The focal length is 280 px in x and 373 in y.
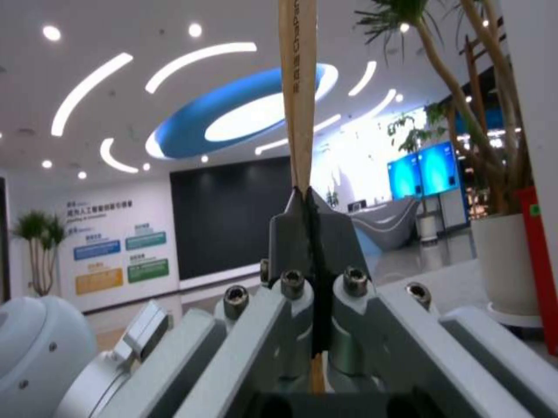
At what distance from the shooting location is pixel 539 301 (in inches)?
49.24

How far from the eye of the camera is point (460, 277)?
2785 millimetres

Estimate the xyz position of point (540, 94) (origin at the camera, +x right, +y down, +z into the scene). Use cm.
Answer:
(100.2, -33.7, 107.6)

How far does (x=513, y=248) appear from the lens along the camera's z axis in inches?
54.22

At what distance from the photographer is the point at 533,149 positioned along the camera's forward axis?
1.11m

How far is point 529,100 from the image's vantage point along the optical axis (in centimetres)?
111.2

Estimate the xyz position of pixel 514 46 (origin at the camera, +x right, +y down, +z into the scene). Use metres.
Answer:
(0.955, -0.506, 1.141)

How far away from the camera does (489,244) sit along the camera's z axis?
4.804ft

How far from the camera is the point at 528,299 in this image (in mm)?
1362

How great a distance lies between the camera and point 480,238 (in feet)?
4.97

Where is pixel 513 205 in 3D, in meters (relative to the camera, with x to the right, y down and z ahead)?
(1.245, -0.021, 1.491)

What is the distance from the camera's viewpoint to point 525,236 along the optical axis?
4.401 ft
